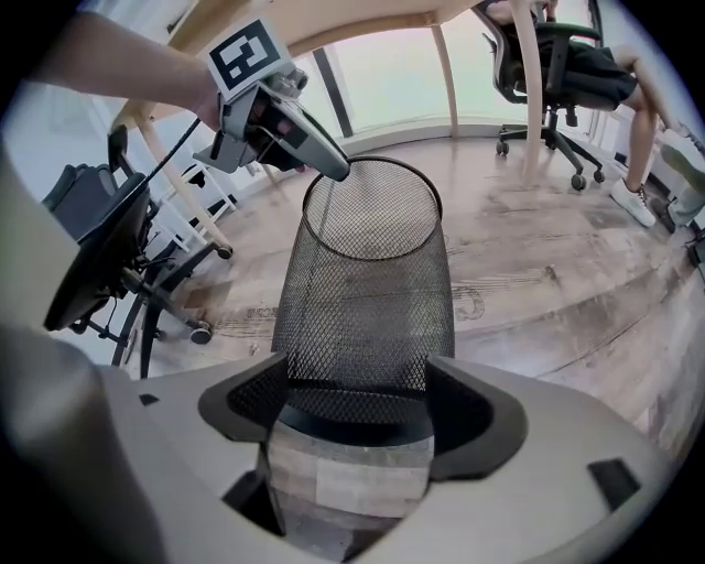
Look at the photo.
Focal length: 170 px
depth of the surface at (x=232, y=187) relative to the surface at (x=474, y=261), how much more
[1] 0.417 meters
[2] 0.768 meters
2
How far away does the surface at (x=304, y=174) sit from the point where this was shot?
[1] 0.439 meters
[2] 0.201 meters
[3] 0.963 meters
3
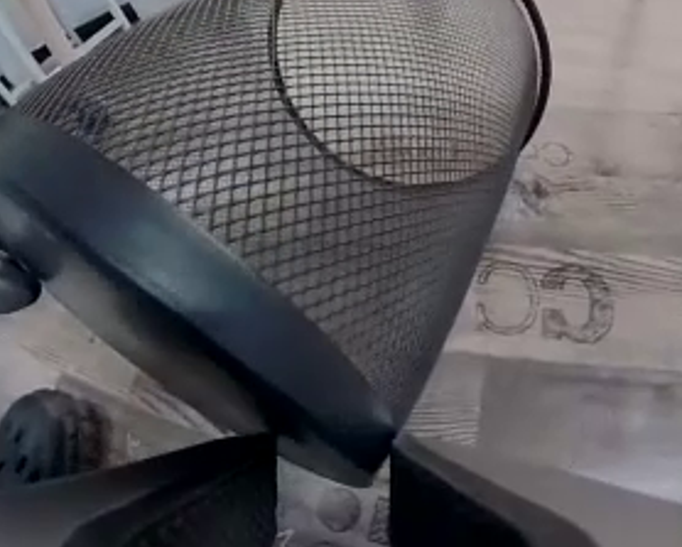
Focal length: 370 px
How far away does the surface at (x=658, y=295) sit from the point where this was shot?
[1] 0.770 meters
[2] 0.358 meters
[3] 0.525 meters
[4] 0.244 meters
4
